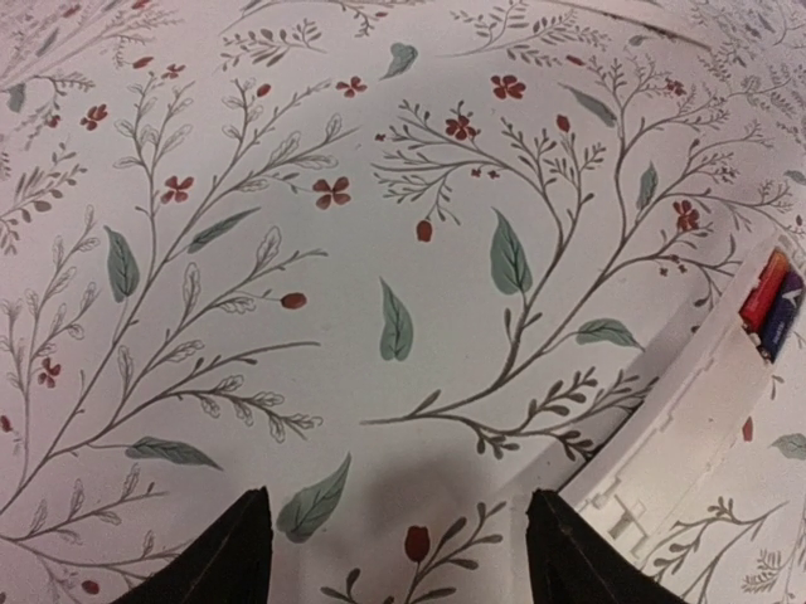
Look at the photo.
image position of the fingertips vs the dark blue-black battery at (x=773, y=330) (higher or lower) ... lower
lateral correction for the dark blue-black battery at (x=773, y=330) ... right
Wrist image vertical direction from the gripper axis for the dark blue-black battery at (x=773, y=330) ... up
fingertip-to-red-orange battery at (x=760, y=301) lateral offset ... right: 12.9 cm
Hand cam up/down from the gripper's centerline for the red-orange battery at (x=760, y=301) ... up
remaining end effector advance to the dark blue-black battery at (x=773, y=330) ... 3.3 cm
